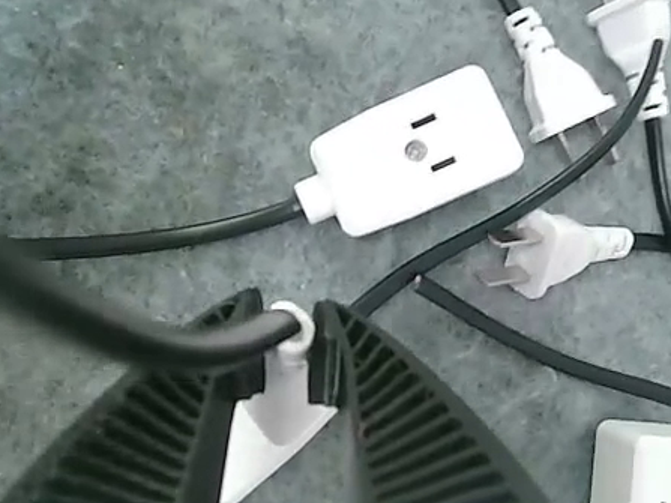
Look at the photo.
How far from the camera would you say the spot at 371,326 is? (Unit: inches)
4.8 in
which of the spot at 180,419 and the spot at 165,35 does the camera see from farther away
The spot at 165,35
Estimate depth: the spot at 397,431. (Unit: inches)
3.8 in
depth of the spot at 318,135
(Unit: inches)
6.9 in
